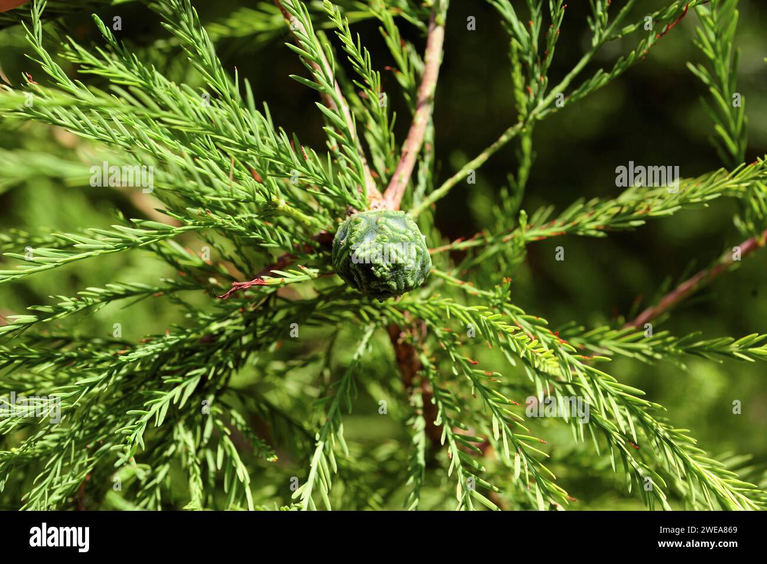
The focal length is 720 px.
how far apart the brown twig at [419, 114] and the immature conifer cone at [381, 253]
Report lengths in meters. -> About 0.055 meters
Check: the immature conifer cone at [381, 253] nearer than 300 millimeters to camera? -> Yes
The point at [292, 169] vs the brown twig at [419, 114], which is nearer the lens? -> The point at [292, 169]
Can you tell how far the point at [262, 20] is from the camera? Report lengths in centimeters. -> About 24.7 centimeters
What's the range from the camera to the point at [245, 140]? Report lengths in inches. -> About 6.6 inches
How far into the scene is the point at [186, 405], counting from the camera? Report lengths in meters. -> About 0.206 meters
